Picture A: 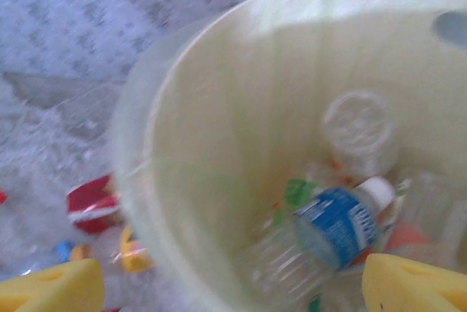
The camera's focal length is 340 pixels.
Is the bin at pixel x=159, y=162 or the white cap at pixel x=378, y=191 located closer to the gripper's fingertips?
The bin
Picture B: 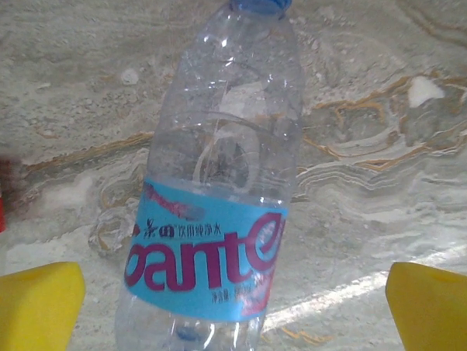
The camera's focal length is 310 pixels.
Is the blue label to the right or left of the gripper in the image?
Left
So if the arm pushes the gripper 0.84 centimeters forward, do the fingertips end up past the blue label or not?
No
